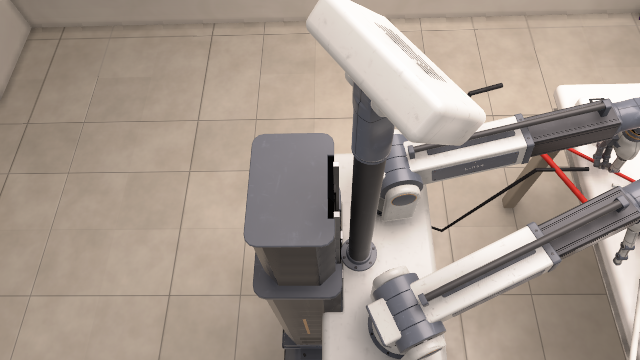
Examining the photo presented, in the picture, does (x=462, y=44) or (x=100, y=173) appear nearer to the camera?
(x=100, y=173)

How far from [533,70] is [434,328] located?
1.993 metres

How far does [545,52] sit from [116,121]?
2319 millimetres

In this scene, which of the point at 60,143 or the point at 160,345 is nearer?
the point at 160,345

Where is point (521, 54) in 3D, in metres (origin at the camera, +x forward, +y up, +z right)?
(2.460, 0.683, 1.096)

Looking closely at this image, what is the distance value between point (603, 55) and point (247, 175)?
200.1cm

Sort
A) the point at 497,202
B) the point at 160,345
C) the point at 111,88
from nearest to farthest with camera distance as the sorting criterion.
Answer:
the point at 160,345 → the point at 497,202 → the point at 111,88

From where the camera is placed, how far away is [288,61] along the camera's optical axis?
2499mm

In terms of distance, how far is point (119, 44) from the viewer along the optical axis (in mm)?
2609

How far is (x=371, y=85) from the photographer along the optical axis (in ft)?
1.639

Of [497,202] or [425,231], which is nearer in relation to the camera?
[425,231]

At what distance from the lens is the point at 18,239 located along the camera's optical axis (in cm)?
205.1

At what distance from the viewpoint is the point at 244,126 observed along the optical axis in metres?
2.301

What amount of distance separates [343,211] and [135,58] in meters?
1.924

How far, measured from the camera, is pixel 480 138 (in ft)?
3.332

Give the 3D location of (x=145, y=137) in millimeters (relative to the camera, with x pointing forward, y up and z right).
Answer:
(2292, 215, -885)

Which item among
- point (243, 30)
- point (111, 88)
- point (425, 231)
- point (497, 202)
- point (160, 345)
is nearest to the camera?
point (425, 231)

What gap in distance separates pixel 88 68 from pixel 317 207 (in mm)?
2276

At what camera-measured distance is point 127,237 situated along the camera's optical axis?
6.678 feet

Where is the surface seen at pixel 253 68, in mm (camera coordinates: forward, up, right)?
(2484, 613, -365)

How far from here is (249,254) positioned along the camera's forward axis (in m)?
1.976

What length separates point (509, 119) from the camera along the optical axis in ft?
3.357

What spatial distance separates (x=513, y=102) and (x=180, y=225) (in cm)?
174.9
